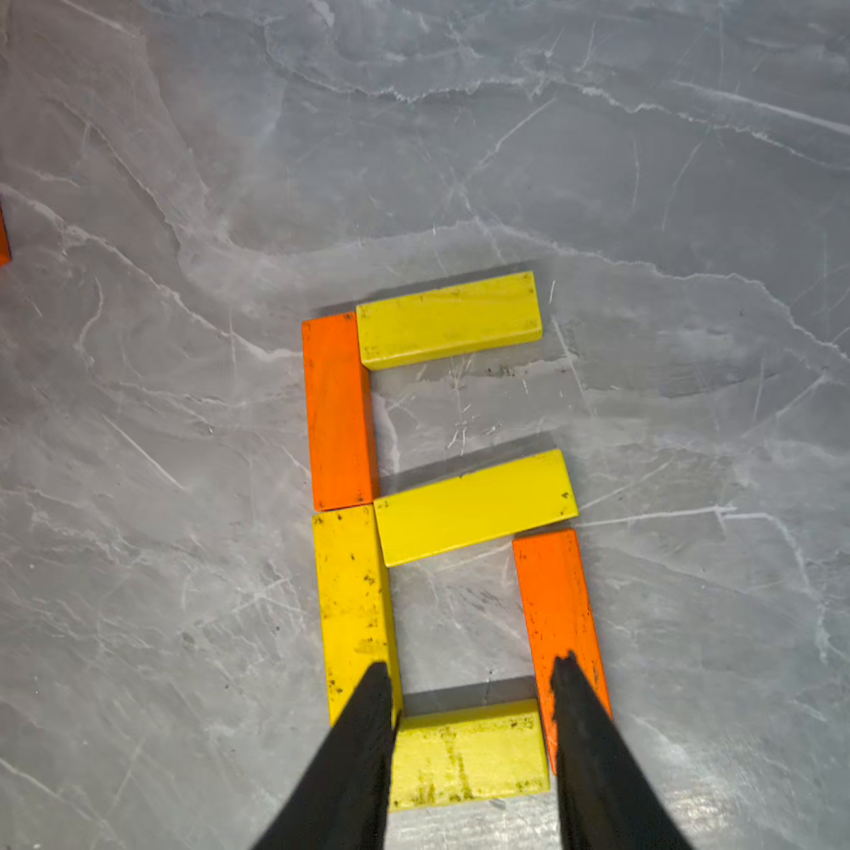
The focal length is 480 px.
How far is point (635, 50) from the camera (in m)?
0.262
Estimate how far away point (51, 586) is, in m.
0.248
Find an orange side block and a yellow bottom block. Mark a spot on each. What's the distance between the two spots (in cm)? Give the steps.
Orange side block: at (554, 603), depth ≈ 20.6 cm
Yellow bottom block: at (469, 757), depth ≈ 20.0 cm
Offset across the image ≈ 6.9 cm
Depth offset = 20.6 − 20.0 = 0.6 cm
Total distance = √(offset across the image² + depth offset²) = √(6.9² + 0.6²) = 6.9 cm
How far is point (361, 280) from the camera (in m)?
0.258
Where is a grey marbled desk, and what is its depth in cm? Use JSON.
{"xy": [764, 588], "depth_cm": 21.1}
